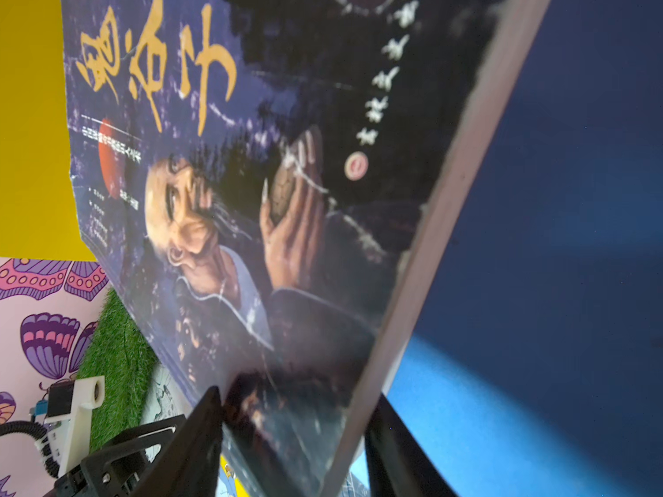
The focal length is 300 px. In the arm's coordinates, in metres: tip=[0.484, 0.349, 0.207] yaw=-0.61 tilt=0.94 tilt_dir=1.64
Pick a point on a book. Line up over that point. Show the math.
Book: at (284, 110)
Spot straight below the gripper: (286, 403)
Offset right in the picture: about 0.027 m
Offset up in the picture: about 0.069 m
Picture right, in the arm's axes = (cos(yaw), sin(yaw)) = (cos(-0.61), sin(-0.61)) = (0.820, -0.573)
Picture up, in the arm's axes = (-sin(yaw), cos(yaw)) = (0.573, 0.820)
Move = offset right * picture right + offset up * picture up = 0.027 * (0.820, -0.573) + 0.069 * (0.573, 0.820) = (0.062, 0.041) m
New position = tip + move = (0.484, 0.349) + (0.062, 0.041) = (0.546, 0.390) m
Length of the move = sqrt(0.062^2 + 0.041^2) = 0.074 m
Already lined up (within 0.02 m)? 0.074 >= 0.02, so no
